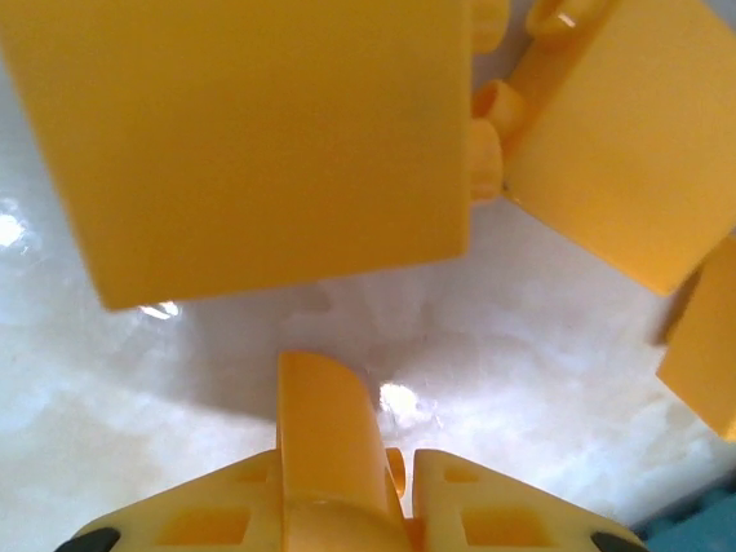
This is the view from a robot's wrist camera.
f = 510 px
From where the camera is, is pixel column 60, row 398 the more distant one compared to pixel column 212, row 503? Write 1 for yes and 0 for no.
1
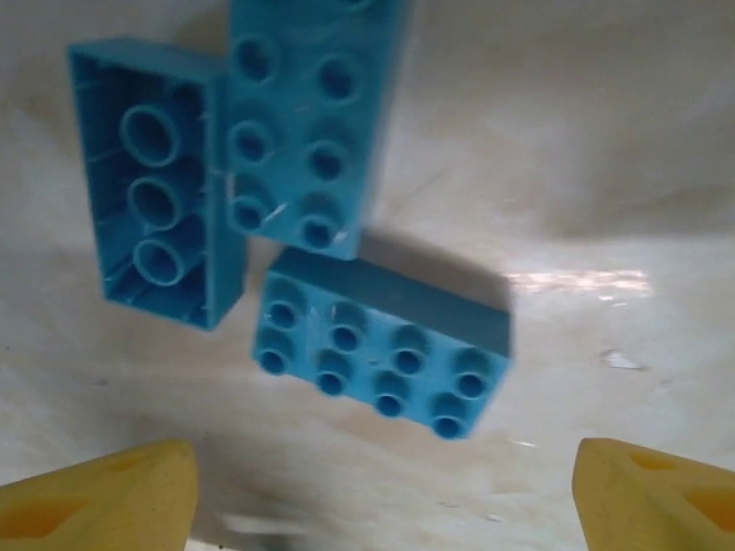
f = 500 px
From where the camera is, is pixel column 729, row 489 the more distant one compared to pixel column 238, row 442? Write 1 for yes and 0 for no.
0
